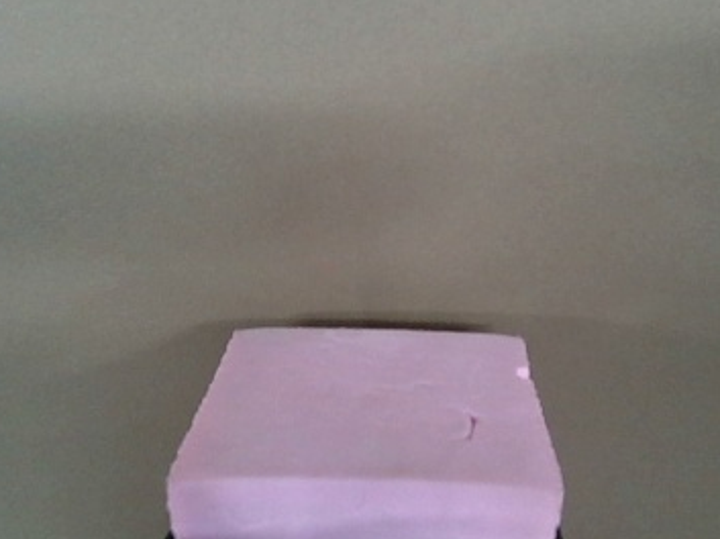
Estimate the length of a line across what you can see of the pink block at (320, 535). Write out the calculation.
Real size ≈ 6.1 cm
Endpoints: (176, 535), (553, 535)
Apparent size = 553 − 176 = 377 px
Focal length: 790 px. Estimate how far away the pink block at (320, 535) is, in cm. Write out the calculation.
Distance = focal length × real size ÷ apparent size = 790 × 6.1 ÷ 377 = 12.8 cm
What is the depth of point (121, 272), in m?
0.183
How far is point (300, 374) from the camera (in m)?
0.157
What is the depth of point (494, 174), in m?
0.176
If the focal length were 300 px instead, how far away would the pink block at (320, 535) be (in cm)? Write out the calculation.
Distance = focal length × real size ÷ apparent size = 300 × 6.1 ÷ 377 = 4.9 cm
